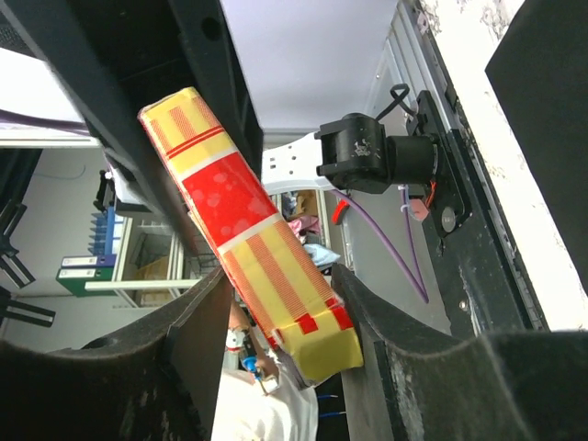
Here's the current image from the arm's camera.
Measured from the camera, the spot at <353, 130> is 417 millimetres away.
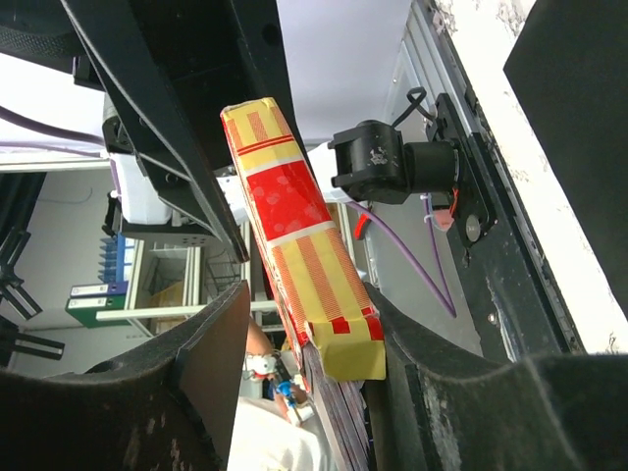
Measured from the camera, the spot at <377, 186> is 427 millimetres away.
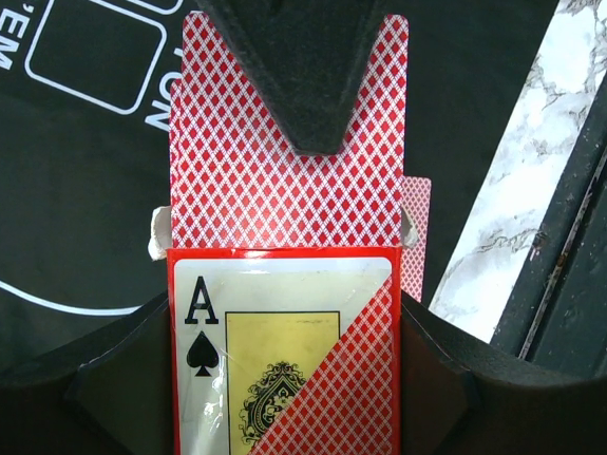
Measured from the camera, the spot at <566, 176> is 281 millimetres away.
